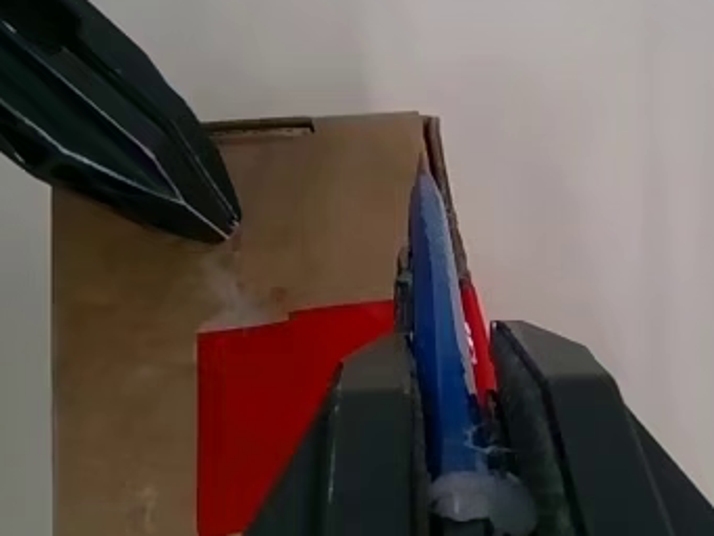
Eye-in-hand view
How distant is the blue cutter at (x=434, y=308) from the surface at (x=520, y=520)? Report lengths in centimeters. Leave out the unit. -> 3.1
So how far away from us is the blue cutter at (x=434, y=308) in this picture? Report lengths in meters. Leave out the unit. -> 0.092
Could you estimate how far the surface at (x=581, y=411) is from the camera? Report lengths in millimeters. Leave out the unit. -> 72
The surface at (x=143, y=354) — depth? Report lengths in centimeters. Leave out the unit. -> 17.1
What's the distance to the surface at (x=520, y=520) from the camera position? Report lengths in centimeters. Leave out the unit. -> 6.6
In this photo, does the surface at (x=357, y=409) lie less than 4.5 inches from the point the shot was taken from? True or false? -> True
